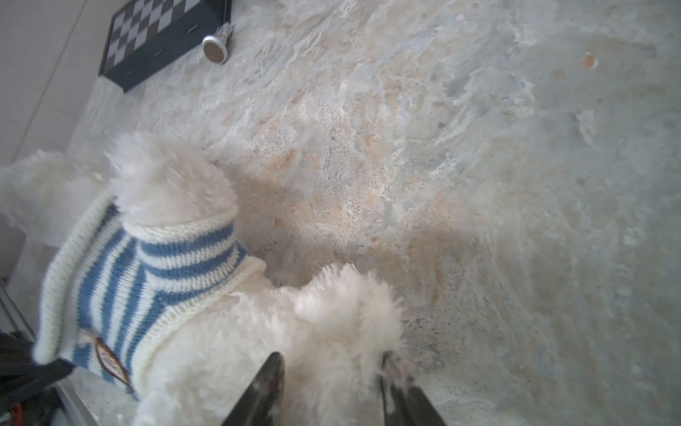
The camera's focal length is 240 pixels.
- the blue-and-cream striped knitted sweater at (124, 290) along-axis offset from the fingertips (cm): 4.6
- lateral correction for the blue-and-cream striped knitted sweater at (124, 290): left
